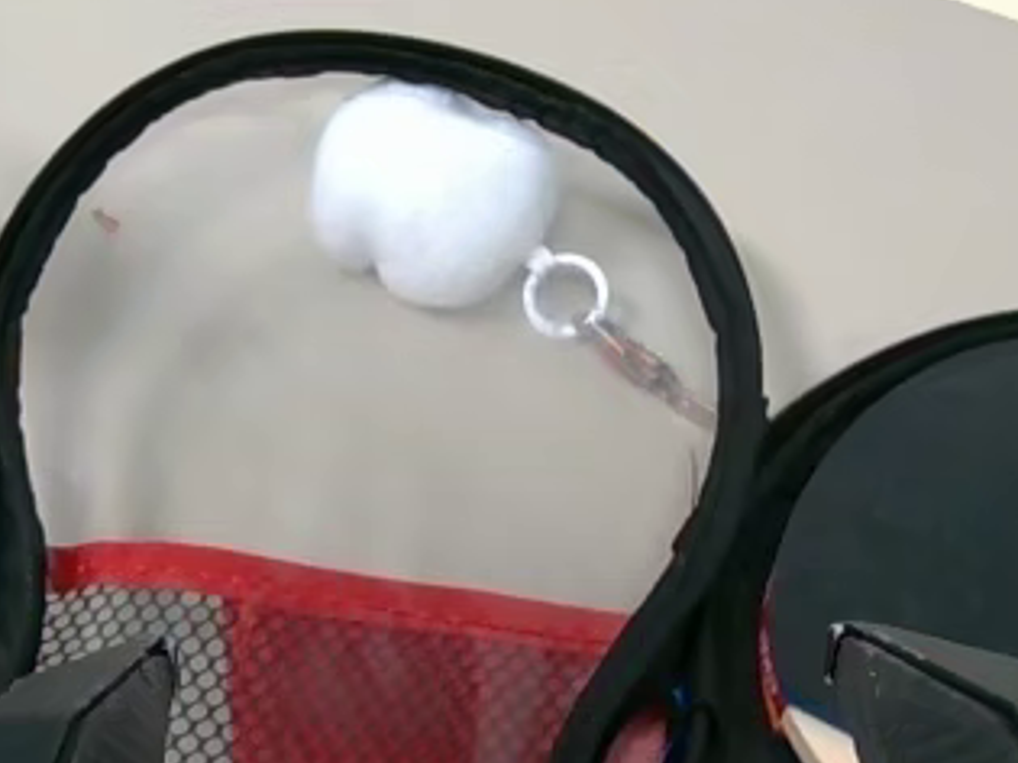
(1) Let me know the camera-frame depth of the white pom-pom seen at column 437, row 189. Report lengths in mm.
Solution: 306
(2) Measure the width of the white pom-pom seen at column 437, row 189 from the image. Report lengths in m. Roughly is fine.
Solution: 0.06
